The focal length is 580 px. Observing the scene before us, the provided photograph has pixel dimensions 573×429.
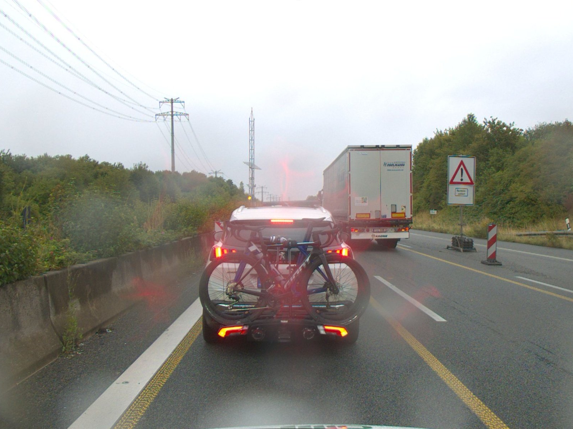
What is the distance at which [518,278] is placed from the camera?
13.6 metres

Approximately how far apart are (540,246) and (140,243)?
21.4 meters

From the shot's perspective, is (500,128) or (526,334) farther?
(500,128)

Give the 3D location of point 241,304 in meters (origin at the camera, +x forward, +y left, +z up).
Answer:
(5.46, 0.42, -0.80)

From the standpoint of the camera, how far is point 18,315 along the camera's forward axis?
219 inches

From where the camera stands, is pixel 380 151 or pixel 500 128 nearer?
pixel 380 151

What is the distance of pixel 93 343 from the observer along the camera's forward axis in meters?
6.85

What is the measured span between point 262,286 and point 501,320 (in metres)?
4.02

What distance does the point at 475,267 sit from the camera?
1620 cm

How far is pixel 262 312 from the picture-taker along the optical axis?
18.1 feet

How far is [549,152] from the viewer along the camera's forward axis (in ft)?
136

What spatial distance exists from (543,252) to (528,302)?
13.7m

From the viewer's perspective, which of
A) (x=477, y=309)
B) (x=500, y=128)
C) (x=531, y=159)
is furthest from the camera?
(x=500, y=128)

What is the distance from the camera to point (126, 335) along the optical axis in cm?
720

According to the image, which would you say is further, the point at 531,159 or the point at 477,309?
the point at 531,159

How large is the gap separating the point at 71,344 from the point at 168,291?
16.6 feet

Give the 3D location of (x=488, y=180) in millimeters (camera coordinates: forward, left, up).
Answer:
(50037, -17597, 2833)

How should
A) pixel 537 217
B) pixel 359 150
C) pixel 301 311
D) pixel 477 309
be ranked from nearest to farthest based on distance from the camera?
pixel 301 311, pixel 477 309, pixel 359 150, pixel 537 217

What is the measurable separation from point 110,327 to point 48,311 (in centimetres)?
148

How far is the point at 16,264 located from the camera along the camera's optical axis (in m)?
5.39

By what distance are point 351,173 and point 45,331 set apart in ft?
57.6

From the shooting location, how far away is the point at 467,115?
66.6 metres

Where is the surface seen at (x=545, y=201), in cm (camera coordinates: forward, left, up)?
(3782, -1710, 83)
